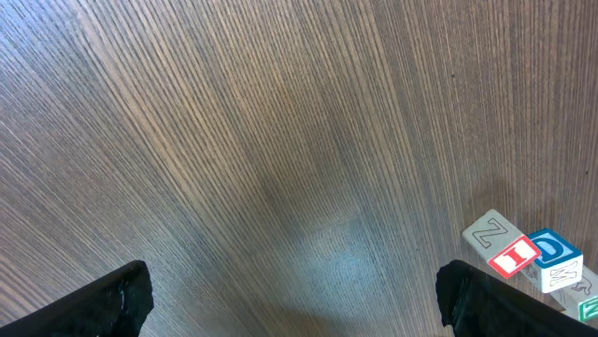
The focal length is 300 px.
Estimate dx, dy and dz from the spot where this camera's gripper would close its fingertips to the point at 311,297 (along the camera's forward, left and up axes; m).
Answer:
(0.145, -0.010, -0.068)

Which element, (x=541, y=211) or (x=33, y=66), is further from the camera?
(x=541, y=211)

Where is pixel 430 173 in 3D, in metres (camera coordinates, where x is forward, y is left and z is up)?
(0.201, -0.086, -0.003)

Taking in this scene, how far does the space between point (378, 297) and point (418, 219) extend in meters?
0.080

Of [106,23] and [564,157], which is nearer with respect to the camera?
[106,23]

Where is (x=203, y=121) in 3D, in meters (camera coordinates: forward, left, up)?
(0.166, 0.053, 0.026)

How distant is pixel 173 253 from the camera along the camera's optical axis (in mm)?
203

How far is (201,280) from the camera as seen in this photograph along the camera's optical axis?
0.217m

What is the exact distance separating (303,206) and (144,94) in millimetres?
113

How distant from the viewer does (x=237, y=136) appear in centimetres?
17.2

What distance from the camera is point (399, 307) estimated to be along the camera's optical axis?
0.261 m

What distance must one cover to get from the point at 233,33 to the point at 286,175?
84 millimetres

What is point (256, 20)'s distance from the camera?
0.481 feet

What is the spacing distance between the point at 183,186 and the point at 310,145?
0.080 meters

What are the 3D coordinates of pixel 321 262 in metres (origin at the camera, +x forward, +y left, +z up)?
(0.224, -0.016, -0.069)

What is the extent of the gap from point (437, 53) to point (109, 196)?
205 mm

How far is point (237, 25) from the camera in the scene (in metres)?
0.147

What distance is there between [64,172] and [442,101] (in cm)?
22.1

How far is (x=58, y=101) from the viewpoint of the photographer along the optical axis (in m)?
0.151

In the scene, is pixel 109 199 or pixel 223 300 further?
pixel 223 300

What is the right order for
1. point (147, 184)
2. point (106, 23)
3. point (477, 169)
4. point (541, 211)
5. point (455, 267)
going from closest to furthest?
point (455, 267), point (106, 23), point (147, 184), point (477, 169), point (541, 211)

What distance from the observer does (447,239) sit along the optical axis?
0.755 ft

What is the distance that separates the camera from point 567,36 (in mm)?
170

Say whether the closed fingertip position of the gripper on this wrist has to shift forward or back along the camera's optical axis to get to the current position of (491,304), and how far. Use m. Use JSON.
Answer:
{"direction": "back", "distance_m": 0.022}

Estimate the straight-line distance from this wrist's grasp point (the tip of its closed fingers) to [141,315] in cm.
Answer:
4.8

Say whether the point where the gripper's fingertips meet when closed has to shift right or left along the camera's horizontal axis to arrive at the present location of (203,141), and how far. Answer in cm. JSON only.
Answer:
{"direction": "left", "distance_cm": 5.4}

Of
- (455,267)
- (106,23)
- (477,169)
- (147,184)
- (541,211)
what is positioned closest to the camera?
(455,267)
